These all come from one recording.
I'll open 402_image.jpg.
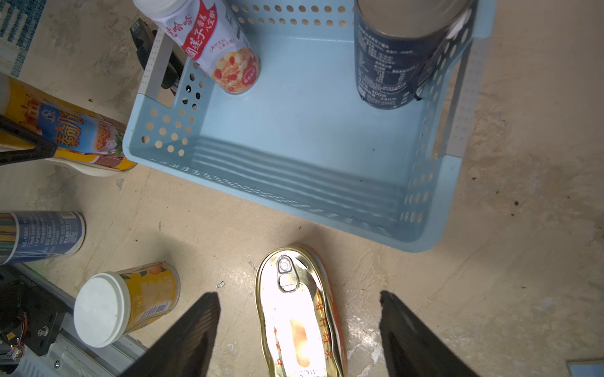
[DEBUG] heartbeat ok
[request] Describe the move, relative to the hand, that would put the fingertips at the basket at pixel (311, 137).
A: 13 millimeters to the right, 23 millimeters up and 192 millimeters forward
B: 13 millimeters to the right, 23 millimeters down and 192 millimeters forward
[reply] A
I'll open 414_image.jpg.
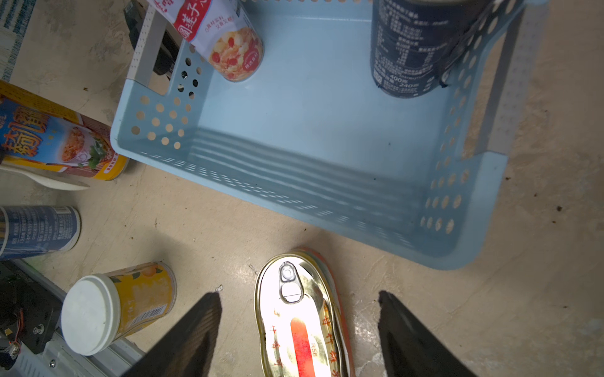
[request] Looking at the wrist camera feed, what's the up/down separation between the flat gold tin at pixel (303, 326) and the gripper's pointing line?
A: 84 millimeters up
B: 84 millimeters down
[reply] B
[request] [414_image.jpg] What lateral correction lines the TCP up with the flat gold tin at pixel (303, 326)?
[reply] 3 millimeters to the right.
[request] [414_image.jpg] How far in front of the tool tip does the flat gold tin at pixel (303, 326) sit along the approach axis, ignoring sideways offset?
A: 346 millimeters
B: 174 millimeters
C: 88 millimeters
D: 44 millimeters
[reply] D
